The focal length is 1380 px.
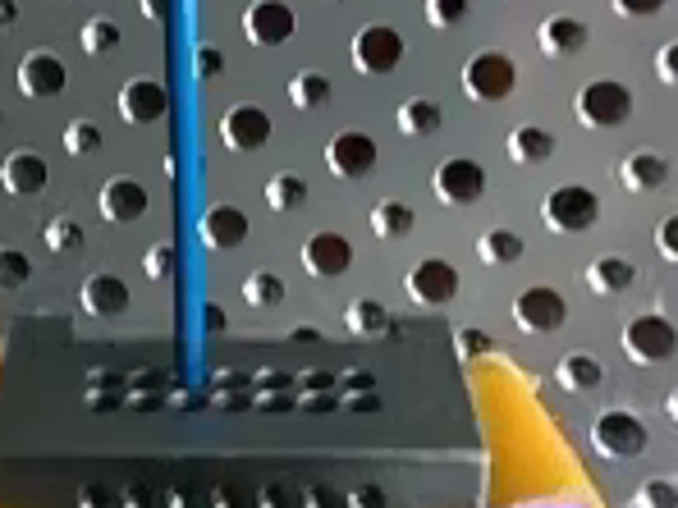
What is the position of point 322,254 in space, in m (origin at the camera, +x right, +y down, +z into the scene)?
(-0.003, 0.000, 0.262)

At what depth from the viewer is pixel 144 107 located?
0.26 m

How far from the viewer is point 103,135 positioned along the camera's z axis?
256 millimetres

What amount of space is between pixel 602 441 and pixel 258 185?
0.08 meters

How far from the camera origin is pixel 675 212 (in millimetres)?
250

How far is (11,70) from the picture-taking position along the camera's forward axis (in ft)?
0.83

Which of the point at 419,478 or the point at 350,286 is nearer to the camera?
the point at 419,478

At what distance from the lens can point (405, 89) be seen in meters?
0.25

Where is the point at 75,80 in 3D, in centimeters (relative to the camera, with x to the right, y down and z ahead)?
(-4.9, -3.3, 25.4)

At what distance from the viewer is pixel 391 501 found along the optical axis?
0.11m

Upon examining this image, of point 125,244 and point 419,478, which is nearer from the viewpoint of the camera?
point 419,478

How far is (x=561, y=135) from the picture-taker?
0.814ft

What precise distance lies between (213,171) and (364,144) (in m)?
0.03

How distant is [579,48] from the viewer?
243 millimetres

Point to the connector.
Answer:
(231, 409)

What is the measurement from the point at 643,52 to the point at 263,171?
2.76 inches

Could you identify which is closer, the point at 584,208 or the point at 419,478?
the point at 419,478
